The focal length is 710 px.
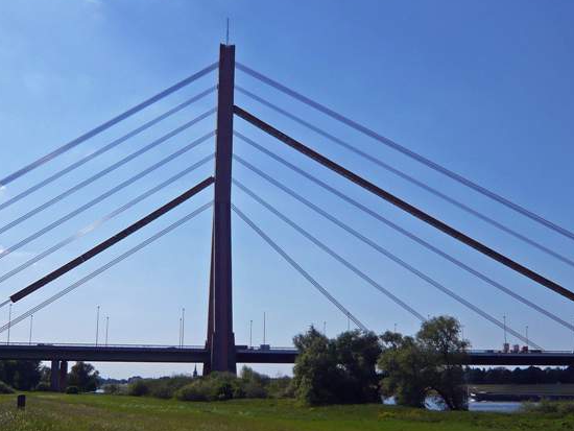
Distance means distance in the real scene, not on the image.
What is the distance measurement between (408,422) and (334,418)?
693 cm

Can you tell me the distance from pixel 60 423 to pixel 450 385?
43.8 metres

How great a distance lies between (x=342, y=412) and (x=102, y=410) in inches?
816

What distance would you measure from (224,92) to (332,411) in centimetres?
3069

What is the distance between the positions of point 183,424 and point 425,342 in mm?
34976

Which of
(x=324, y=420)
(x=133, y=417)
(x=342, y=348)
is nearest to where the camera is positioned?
(x=133, y=417)

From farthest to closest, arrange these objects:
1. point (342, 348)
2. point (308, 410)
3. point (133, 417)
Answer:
point (342, 348) > point (308, 410) > point (133, 417)

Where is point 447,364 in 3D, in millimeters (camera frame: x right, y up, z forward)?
(15270, -14226, 67044)

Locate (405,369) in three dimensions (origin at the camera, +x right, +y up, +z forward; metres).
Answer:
(11.15, -14.54, 66.29)

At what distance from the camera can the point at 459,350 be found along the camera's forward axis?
221ft

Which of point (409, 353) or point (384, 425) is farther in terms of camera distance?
point (409, 353)

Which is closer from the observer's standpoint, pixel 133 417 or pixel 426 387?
pixel 133 417

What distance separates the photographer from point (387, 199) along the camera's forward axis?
6980cm

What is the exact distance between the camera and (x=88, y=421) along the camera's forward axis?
33.7 m

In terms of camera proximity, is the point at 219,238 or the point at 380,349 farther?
the point at 380,349

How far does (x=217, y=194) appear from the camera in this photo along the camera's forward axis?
6636cm

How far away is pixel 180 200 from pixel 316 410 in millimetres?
26760

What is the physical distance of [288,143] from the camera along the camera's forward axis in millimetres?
72086

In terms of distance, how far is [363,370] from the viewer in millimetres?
76235

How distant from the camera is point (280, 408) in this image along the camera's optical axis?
66.4 m

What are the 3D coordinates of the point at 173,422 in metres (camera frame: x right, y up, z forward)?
(-6.40, -11.69, 40.13)

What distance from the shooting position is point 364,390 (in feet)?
249

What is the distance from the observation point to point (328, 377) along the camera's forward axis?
74.3 m
